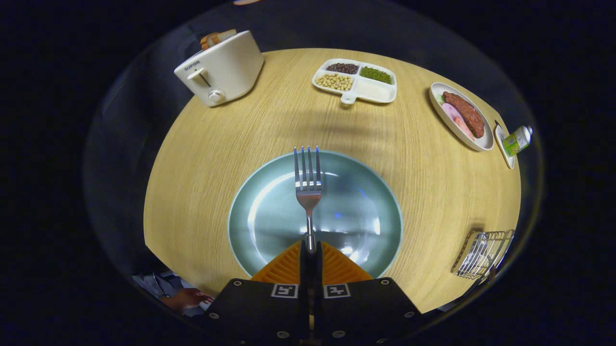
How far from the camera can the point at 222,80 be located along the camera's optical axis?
198mm

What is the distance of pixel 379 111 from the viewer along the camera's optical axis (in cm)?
23.3

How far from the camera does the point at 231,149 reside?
0.240m

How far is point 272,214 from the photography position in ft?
0.620

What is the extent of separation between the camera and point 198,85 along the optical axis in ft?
0.602

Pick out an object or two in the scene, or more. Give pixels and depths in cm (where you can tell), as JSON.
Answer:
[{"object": "light wooden tabletop", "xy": [202, 192], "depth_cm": 22.2}, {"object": "round pale-blue plate", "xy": [365, 211], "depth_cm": 18.0}, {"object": "white toaster", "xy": [221, 69]}, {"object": "silver metal fork", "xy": [308, 185]}, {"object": "wire cutlery holder", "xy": [482, 253]}]

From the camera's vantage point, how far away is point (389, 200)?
16.5cm

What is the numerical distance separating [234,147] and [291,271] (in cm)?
23.2

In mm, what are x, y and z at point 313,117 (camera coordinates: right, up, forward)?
(3, 118, 242)

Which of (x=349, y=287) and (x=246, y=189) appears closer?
(x=349, y=287)

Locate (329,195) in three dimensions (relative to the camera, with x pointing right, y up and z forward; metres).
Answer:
(0.022, -0.023, 0.191)

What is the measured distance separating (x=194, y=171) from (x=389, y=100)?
38.5 centimetres

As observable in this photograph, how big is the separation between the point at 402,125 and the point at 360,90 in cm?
10.6

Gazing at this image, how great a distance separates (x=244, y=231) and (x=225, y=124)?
9.14 inches

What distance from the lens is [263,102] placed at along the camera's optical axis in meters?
0.267

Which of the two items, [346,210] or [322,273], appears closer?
[322,273]

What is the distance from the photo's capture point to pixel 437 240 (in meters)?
0.163

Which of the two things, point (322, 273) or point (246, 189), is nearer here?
point (322, 273)
